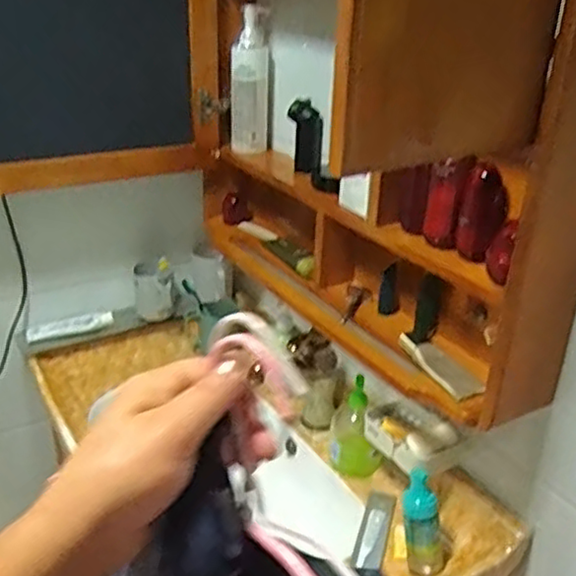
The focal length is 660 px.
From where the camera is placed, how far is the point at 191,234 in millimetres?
1442

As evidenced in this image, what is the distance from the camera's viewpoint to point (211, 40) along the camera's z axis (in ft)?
3.800

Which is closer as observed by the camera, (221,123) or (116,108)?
(221,123)

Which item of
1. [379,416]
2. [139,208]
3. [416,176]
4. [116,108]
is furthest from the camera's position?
[116,108]

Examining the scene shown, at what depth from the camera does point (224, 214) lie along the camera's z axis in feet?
4.464

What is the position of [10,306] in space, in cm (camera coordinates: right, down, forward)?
(-56.5, 3.8, 134.0)

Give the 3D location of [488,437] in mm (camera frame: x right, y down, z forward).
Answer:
(314, 234, 1040)

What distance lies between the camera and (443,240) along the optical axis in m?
0.840

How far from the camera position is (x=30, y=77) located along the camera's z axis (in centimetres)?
131.7

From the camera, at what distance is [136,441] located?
12.02 inches

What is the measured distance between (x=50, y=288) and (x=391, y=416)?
2.573ft

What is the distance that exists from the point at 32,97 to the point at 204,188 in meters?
0.397

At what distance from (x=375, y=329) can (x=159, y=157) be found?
556mm

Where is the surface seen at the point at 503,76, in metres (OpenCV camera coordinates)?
(0.190, -0.186, 0.586)

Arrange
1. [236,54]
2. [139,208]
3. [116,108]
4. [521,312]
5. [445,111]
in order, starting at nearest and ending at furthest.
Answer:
[445,111]
[521,312]
[236,54]
[139,208]
[116,108]

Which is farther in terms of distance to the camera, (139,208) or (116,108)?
(116,108)

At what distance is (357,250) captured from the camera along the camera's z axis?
111.7 cm

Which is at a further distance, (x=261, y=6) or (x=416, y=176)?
(x=261, y=6)

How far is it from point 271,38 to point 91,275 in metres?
0.624

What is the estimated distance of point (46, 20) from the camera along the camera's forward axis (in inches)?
48.48

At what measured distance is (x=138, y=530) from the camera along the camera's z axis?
0.294 metres

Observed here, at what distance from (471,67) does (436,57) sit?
42 millimetres

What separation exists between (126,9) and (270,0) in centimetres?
35.1
